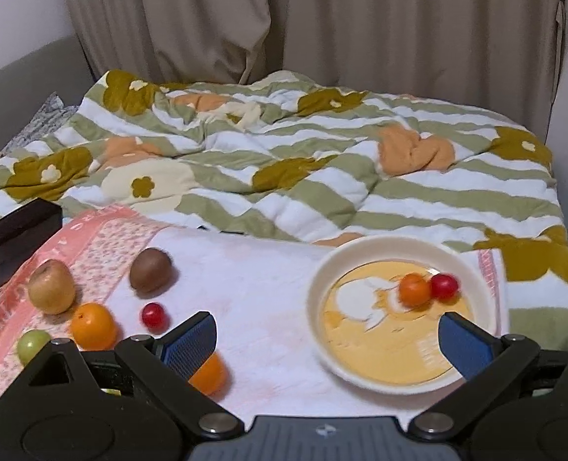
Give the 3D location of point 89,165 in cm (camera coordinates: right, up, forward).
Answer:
(-63.7, 20.7, 106.7)

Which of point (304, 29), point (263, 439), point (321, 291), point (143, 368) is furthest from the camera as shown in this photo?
point (304, 29)

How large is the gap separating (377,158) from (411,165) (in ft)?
0.318

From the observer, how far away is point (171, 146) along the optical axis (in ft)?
3.535

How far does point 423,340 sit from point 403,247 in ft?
0.397

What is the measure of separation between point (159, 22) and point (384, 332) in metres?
1.532

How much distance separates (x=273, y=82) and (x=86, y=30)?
1.050 meters

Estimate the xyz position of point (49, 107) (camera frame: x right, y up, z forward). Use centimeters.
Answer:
(-107.7, 54.5, 134.8)

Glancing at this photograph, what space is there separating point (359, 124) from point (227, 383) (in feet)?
3.044

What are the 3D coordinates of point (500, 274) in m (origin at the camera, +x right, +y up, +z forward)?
(0.265, -0.055, 0.396)

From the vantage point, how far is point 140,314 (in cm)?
39.2

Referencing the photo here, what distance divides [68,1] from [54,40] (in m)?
0.213

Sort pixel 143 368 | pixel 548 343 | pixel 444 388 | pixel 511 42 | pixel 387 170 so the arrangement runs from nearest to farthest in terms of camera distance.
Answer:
pixel 143 368
pixel 444 388
pixel 548 343
pixel 387 170
pixel 511 42

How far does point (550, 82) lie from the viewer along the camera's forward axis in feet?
3.225

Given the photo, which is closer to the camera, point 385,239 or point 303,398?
point 303,398

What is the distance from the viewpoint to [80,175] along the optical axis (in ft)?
3.469

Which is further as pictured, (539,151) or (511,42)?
(511,42)

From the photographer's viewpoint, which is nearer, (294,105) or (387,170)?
(387,170)

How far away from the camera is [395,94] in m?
1.380

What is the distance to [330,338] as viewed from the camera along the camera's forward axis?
1.183 ft

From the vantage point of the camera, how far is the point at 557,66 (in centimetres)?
92.1

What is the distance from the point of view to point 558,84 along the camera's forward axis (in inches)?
37.69

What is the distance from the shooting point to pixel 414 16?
1119mm
